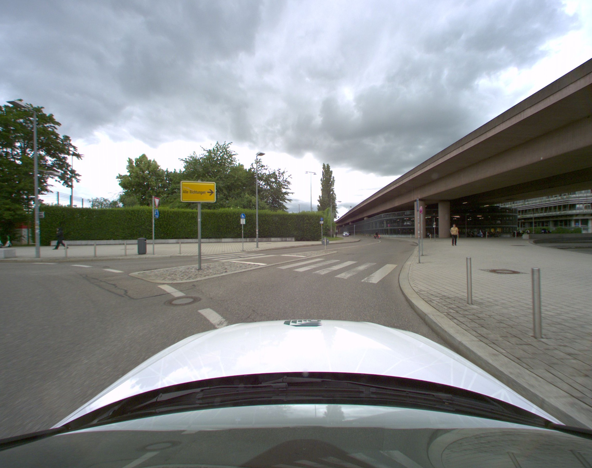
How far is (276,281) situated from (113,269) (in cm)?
752

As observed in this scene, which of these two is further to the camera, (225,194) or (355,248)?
(225,194)

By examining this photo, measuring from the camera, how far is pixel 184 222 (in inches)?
1025

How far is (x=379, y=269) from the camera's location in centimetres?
907

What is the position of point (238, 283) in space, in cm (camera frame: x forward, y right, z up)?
(689, -173, -146)

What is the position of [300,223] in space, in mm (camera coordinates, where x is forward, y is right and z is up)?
(30873, 560, 1417)

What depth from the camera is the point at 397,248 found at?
19657 millimetres

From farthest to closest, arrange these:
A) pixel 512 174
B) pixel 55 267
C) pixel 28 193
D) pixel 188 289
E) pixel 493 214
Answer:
pixel 493 214, pixel 512 174, pixel 28 193, pixel 55 267, pixel 188 289

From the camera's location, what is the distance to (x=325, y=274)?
8089 mm

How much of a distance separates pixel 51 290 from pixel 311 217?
2714 centimetres

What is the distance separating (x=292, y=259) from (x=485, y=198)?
176 ft

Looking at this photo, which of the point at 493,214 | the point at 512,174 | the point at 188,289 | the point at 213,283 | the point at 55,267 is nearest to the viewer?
the point at 188,289

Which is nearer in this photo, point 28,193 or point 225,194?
point 28,193

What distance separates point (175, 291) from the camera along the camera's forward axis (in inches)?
238

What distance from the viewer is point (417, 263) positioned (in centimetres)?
1002

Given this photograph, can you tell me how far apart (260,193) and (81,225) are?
69.8ft

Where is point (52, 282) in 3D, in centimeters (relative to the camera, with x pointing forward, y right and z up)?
(705, -740, -145)

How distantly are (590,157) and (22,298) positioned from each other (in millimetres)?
36572

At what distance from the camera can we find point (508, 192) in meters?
41.6

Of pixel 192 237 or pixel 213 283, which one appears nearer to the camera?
pixel 213 283

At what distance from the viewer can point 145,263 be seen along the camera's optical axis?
38.7 feet

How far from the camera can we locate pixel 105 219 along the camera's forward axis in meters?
24.0

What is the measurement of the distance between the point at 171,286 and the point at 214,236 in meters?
22.0
